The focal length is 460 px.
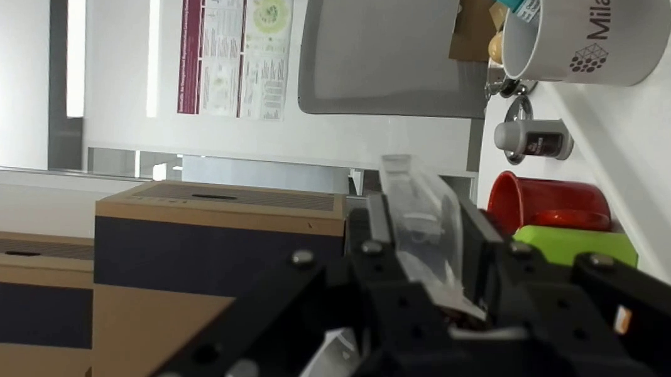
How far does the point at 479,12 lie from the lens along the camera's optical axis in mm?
978

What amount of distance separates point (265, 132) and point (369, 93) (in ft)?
4.63

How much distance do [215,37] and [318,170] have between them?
2.759 feet

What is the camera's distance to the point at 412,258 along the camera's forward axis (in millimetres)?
155

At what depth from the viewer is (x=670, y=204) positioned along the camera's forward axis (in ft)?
1.12

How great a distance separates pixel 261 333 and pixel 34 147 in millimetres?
2668

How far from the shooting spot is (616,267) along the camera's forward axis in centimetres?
12.0

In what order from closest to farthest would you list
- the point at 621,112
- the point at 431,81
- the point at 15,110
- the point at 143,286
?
the point at 621,112
the point at 143,286
the point at 431,81
the point at 15,110

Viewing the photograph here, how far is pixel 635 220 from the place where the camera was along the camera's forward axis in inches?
13.39

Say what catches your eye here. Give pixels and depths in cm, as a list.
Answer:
- jar (431, 231): 15.8 cm

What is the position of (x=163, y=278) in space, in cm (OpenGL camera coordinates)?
(-33.7, -17.5, -90.2)

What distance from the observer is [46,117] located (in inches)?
89.41

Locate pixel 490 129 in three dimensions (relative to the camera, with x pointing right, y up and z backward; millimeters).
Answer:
(253, 97, -752)

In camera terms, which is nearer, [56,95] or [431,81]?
[431,81]

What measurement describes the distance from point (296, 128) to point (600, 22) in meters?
2.05

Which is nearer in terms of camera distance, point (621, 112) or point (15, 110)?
point (621, 112)

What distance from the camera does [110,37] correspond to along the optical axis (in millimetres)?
2253

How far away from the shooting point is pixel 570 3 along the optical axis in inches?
13.65
